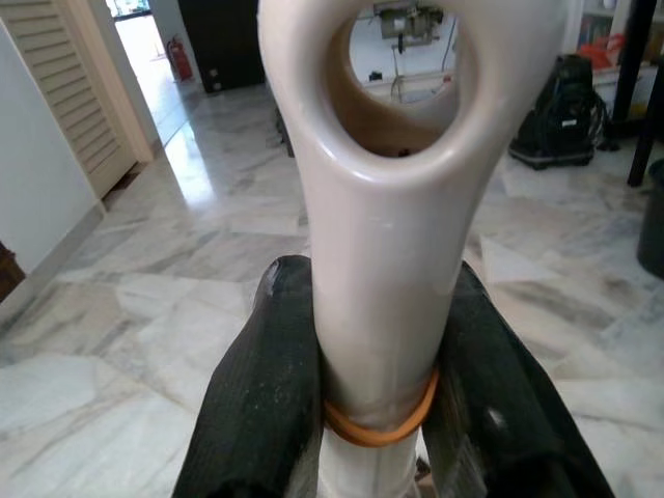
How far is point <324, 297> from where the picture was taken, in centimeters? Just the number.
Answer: 6.0
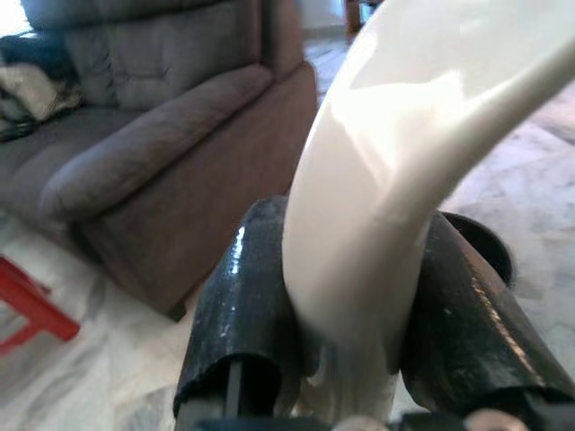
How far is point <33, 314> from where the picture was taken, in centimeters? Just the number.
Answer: 102.0
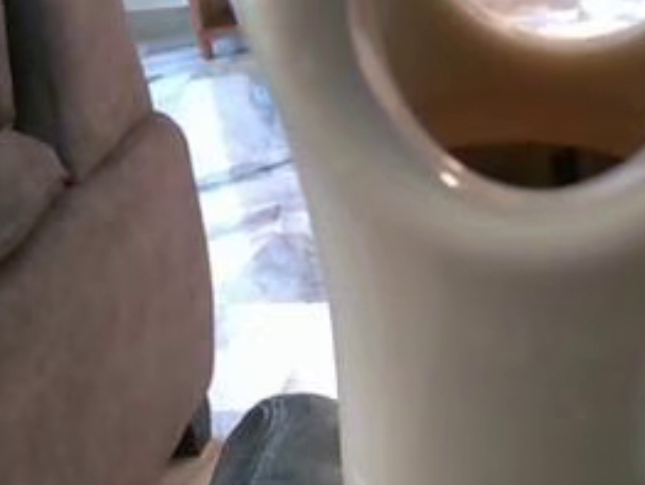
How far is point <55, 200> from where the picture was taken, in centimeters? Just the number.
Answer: 97.0
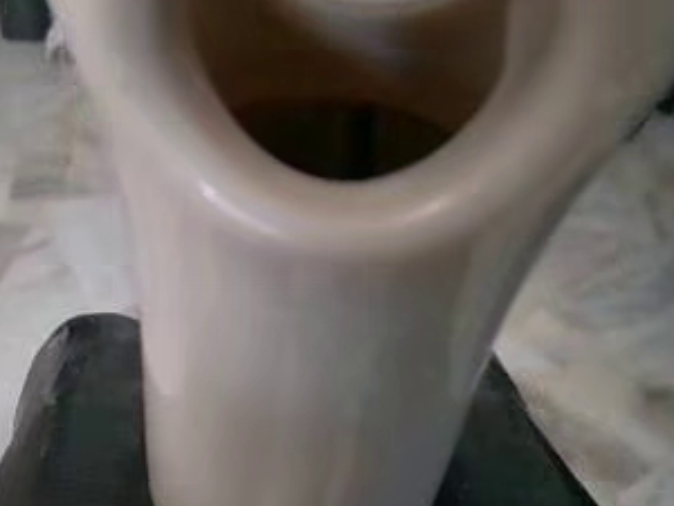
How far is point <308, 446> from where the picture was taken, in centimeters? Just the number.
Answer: 5.5
